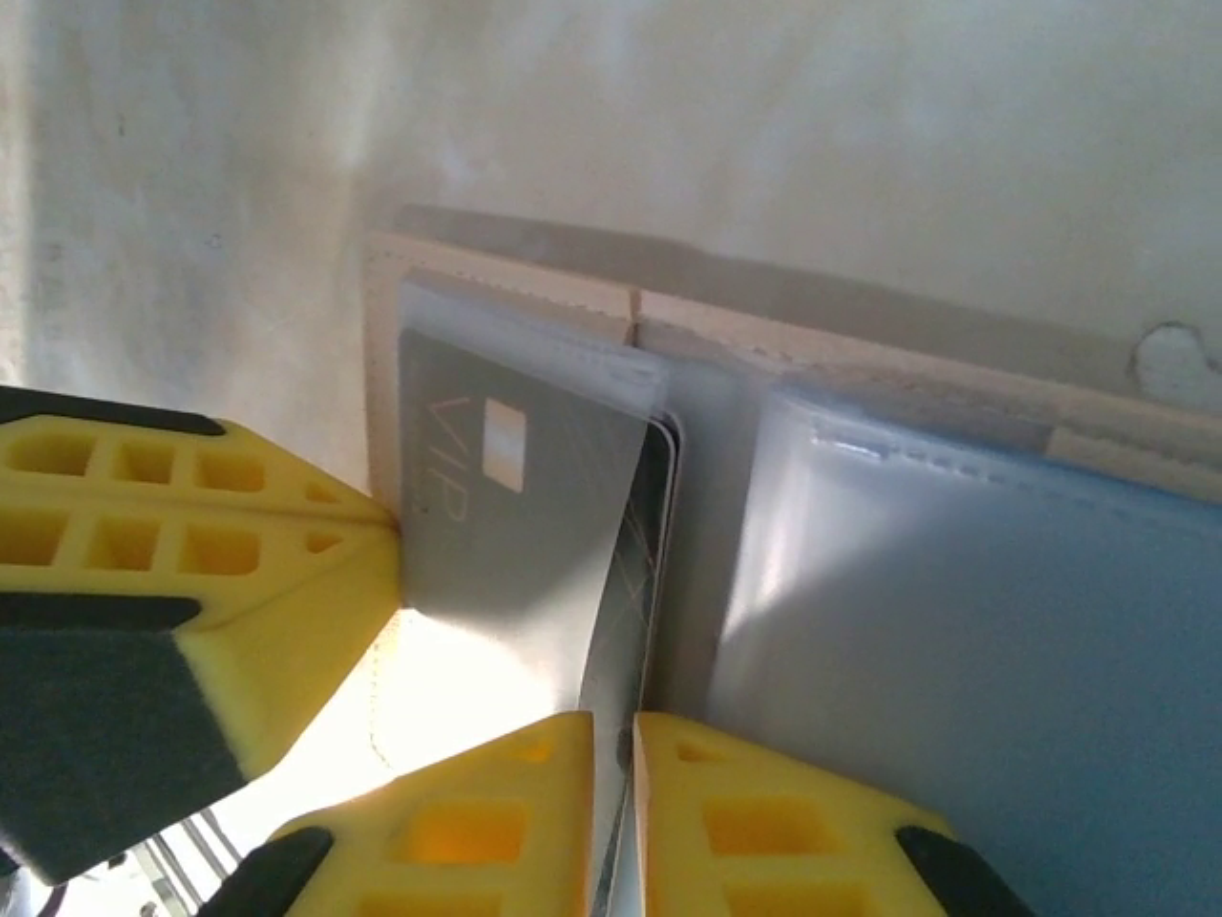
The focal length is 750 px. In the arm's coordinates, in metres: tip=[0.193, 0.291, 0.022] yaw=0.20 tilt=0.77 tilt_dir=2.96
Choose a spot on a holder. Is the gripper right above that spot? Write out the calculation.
Holder: at (955, 633)
Where the gripper would land: (663, 721)
Error right in the image ≈ 0.036 m
Error up in the image ≈ 0.023 m
Image right, in the arm's axes = (cos(yaw), sin(yaw)) = (cos(0.20), sin(0.20)) = (0.980, 0.199)
Image up, in the arm's axes = (-sin(yaw), cos(yaw)) = (-0.199, 0.980)
Move = error right × image right + error up × image up = 0.036 × (0.980, 0.199) + 0.023 × (-0.199, 0.980) = (0.031, 0.030) m
New position = tip + move = (0.193, 0.291) + (0.031, 0.030) = (0.224, 0.321) m
Distance to move = √(0.031² + 0.030²) = 0.043 m
Lined up (within 0.02 m)? 0.043 ≥ 0.02, so no
